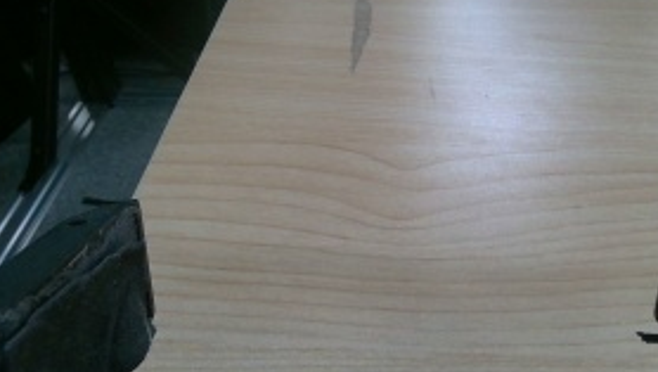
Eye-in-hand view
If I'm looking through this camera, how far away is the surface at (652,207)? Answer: 170 millimetres
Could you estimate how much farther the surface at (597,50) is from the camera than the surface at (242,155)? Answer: 57 millimetres
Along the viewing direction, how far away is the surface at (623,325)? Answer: 136 millimetres
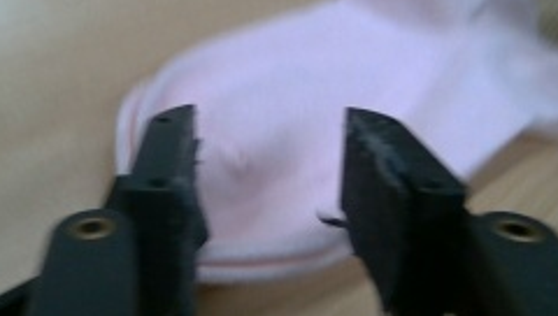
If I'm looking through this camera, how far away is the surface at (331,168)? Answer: 130 millimetres
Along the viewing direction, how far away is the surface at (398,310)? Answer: 80 millimetres
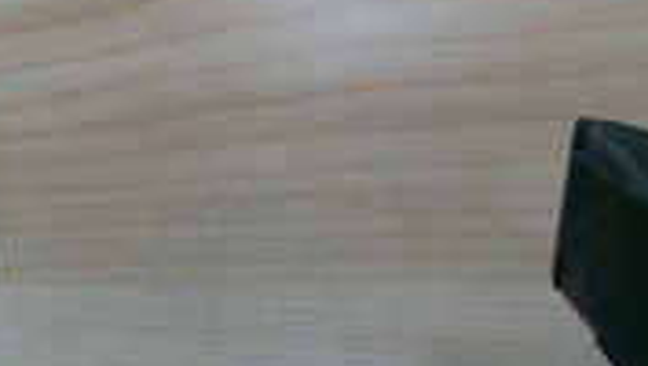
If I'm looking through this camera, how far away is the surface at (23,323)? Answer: 124 millimetres
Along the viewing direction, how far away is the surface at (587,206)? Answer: 89 millimetres
